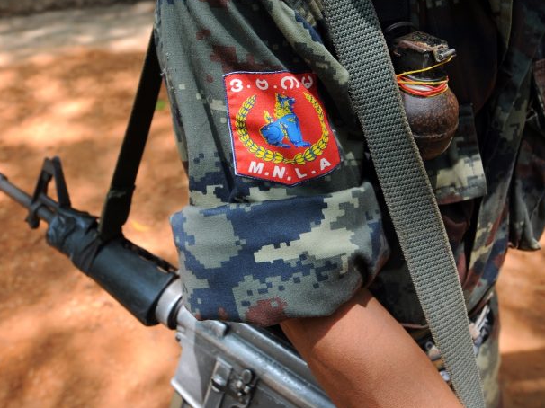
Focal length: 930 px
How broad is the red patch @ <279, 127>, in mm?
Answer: Roughly 80mm
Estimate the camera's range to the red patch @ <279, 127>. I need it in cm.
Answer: Roughly 72.5cm
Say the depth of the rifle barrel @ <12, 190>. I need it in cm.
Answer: Roughly 142.3cm
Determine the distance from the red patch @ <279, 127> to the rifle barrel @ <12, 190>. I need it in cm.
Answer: Roughly 80.6cm
